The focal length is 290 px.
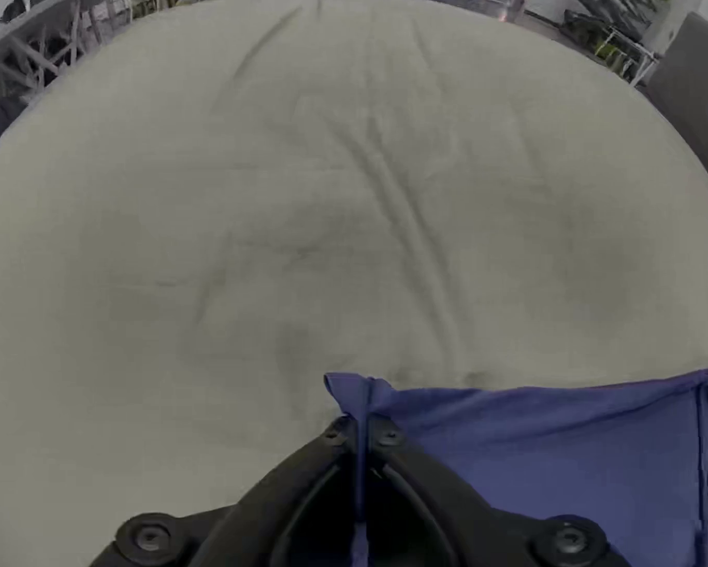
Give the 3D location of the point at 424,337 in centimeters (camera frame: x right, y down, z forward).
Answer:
(4.0, 3.1, 16.4)

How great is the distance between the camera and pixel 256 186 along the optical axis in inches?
8.00

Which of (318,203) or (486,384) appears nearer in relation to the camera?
(486,384)

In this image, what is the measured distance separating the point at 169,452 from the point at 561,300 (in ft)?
0.897

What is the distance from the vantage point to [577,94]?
0.382 meters

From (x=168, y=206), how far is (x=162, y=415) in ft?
0.489

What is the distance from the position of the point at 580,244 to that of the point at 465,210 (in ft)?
0.375

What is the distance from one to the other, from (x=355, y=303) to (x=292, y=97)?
0.752 ft

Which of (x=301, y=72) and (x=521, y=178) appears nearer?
(x=521, y=178)

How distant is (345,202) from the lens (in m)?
0.201

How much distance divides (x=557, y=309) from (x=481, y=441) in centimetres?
12.6

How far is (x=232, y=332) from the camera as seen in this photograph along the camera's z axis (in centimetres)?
15.7

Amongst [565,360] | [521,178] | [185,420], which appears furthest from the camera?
[521,178]

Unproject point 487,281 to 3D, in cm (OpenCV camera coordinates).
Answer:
(8.8, -0.1, 18.2)

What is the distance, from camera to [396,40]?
1.185 feet

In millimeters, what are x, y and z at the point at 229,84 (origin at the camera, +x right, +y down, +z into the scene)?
(-143, -229, 271)

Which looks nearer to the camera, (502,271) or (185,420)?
(185,420)

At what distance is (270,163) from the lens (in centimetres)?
21.4

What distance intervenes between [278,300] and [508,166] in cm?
23.3

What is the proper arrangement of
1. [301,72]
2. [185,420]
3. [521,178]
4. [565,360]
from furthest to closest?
[301,72] → [521,178] → [565,360] → [185,420]

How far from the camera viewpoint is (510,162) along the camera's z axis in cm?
24.1

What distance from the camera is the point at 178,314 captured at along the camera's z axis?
15.9 centimetres

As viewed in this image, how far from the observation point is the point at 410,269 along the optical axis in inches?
7.16
